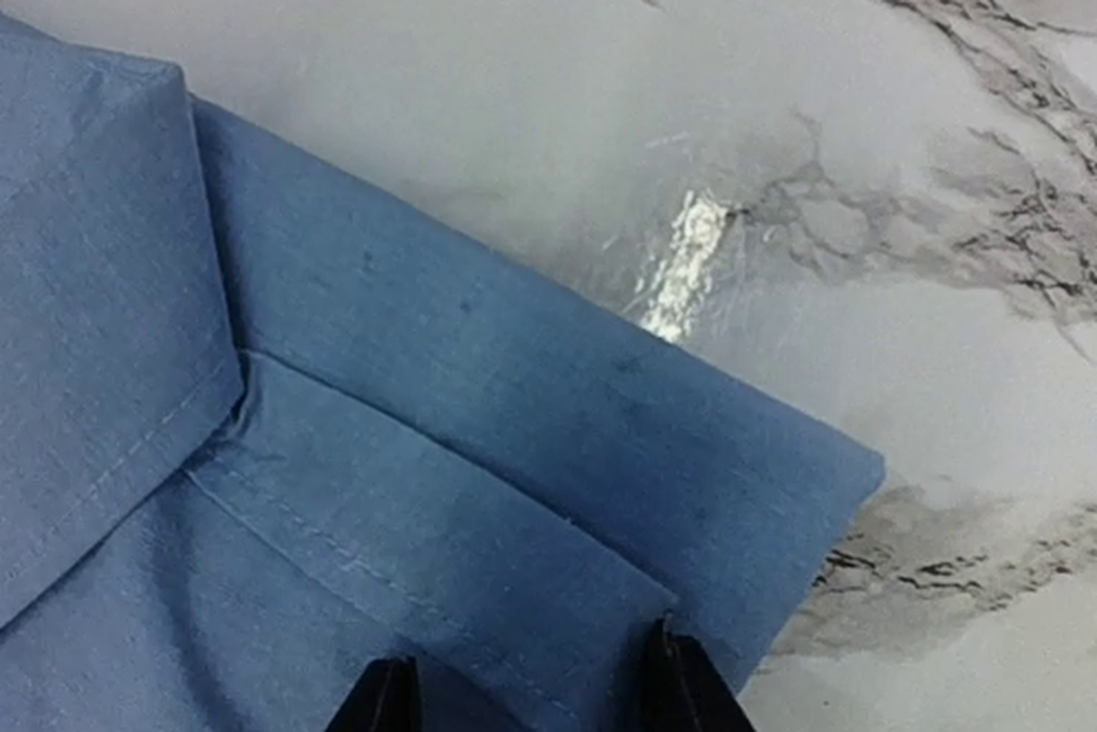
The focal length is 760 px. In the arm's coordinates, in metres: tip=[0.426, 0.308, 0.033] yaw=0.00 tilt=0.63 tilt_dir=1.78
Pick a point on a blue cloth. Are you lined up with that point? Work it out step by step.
Blue cloth: pixel (221, 433)
Spot straight below the gripper: (512, 692)
Gap right in the picture ≈ -0.043 m
Gap up in the picture ≈ 0.036 m
Picture right, in the arm's axes = (cos(yaw), sin(yaw)) = (cos(0.00), sin(0.00)) = (1.000, 0.000)
Picture up, in the arm's axes = (-sin(yaw), cos(yaw)) = (0.000, 1.000)
Move = gap right × picture right + gap up × picture up = -0.043 × (1.000, 0.000) + 0.036 × (0.000, 1.000) = (-0.043, 0.036) m
New position = tip + move = (0.426, 0.308) + (-0.043, 0.036) = (0.383, 0.344) m
Length of the move = √((-0.043)² + 0.036²) = 0.056 m
Lined up (within 0.02 m)? 0.056 ≥ 0.02, so no
